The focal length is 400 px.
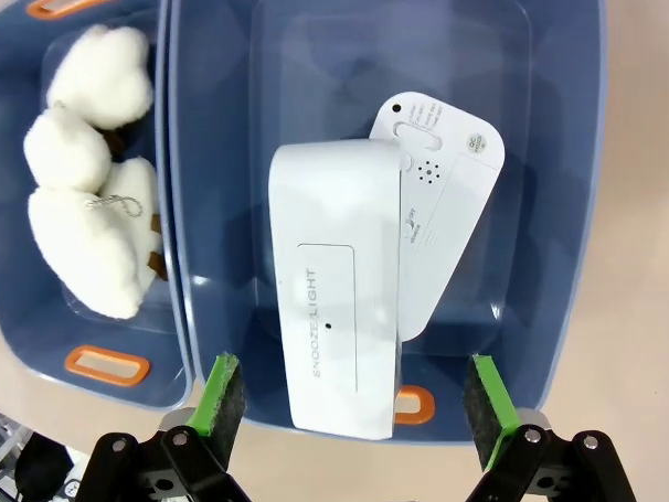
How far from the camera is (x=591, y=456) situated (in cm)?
7.8

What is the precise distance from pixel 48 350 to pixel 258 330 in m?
0.188

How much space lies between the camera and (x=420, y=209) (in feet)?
0.674

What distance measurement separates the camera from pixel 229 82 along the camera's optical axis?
0.219m

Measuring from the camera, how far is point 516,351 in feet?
0.763

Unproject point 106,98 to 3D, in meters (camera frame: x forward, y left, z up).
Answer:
(0.213, 0.145, 0.098)

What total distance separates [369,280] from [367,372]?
42 millimetres

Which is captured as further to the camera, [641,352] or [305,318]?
[641,352]

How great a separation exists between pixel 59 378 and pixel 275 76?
273 mm

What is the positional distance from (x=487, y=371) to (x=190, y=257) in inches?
5.93

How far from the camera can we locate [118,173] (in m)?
0.237

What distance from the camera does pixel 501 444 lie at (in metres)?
0.099

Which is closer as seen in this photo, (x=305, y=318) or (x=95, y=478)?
(x=95, y=478)

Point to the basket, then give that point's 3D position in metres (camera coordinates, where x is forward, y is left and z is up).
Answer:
(561, 212), at (0.185, -0.118, 0.021)

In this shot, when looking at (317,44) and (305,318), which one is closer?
(305,318)

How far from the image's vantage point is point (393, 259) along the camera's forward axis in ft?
0.471

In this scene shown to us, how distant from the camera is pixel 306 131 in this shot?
25.3cm

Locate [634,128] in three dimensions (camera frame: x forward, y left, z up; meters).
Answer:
(0.221, -0.215, 0.090)
